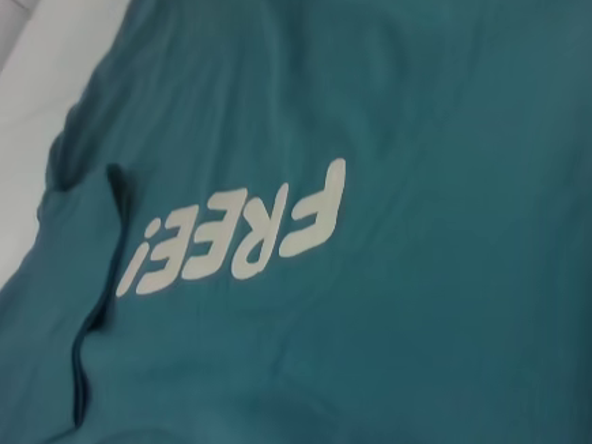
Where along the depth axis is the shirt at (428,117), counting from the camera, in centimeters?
36
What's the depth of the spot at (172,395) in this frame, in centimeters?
39
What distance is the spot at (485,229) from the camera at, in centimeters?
30
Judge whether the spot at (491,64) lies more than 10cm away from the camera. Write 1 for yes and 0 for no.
1
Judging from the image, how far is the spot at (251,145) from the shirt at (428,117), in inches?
5
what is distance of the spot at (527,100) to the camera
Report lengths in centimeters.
32
